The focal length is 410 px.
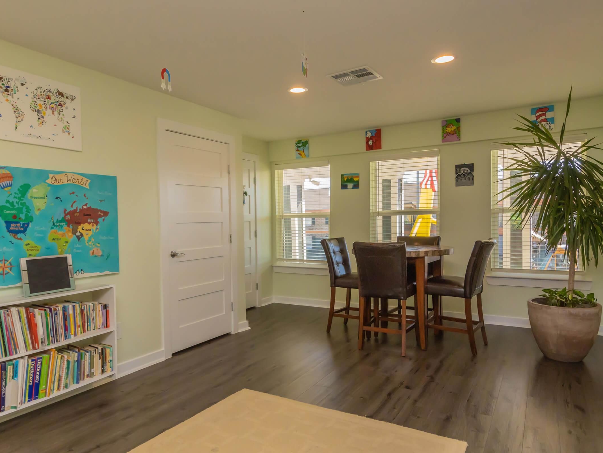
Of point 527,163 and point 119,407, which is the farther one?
point 527,163

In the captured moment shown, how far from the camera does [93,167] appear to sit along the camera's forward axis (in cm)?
302

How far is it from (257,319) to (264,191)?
1.87m

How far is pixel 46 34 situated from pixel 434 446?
3.21m

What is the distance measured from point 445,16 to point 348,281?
8.44ft

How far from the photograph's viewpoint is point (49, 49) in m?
2.65

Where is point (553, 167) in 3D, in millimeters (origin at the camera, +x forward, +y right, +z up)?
(3317, 1979, 464)

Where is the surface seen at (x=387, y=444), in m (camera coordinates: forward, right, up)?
(2.17, 0.45, -1.14)

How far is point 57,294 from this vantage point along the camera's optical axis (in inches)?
102

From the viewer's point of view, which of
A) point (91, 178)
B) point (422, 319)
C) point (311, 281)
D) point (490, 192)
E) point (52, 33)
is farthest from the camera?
point (311, 281)

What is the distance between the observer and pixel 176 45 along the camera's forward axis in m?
2.63

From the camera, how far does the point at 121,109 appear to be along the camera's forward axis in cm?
324

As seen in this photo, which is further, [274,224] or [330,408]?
[274,224]

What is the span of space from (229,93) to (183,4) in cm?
152

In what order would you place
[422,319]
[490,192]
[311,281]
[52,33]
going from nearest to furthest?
1. [52,33]
2. [422,319]
3. [490,192]
4. [311,281]

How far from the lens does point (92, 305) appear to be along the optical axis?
9.19 feet

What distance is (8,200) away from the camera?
8.13ft

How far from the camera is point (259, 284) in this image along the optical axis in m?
5.74

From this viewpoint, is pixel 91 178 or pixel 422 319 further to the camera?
pixel 422 319

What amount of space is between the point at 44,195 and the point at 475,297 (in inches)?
167

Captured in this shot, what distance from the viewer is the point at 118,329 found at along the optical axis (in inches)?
126

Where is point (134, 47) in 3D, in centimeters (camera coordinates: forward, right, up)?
(264, -109, 116)

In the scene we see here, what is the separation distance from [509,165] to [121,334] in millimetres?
4070
